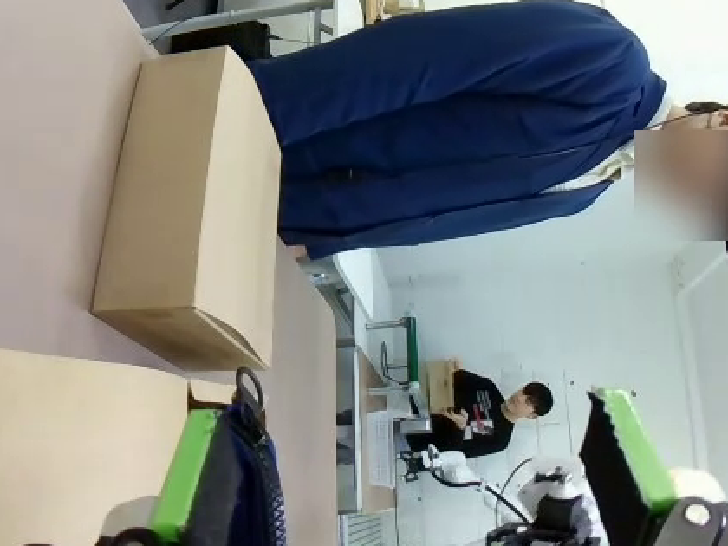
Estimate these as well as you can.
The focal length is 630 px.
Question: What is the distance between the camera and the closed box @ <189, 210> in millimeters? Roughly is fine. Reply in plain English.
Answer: In this image, the depth of the closed box @ <189, 210> is roughly 443 mm.

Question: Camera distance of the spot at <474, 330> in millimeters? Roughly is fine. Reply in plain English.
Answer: The depth of the spot at <474, 330> is 3965 mm.

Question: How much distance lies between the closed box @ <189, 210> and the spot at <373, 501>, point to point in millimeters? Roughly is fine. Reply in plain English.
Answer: Going straight from the closed box @ <189, 210> to the spot at <373, 501> covers 1989 mm.

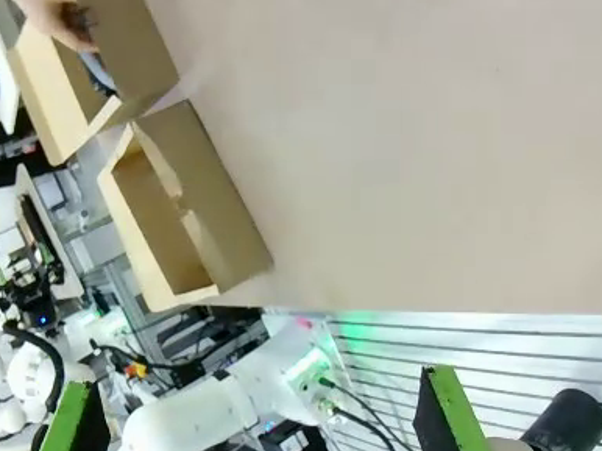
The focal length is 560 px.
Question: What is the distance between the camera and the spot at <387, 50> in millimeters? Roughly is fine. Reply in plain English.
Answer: In this image, the depth of the spot at <387, 50> is roughly 415 mm.

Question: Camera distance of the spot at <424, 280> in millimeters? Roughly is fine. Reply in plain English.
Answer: The depth of the spot at <424, 280> is 498 mm.

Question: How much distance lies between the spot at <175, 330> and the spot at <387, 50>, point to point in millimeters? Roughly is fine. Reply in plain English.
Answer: Going straight from the spot at <175, 330> to the spot at <387, 50> covers 2802 mm.

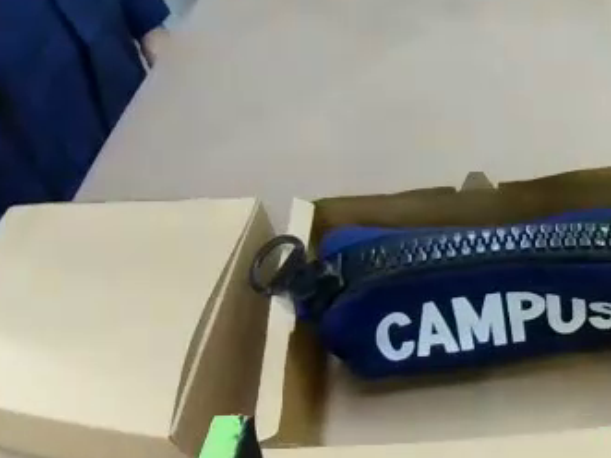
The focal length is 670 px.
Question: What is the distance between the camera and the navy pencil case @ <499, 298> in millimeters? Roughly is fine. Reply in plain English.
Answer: In this image, the depth of the navy pencil case @ <499, 298> is roughly 361 mm.

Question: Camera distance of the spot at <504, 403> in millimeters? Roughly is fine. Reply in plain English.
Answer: The depth of the spot at <504, 403> is 395 mm.

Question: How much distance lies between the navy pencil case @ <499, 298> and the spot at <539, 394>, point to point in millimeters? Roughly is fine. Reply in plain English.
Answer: Going straight from the navy pencil case @ <499, 298> to the spot at <539, 394> covers 81 mm.

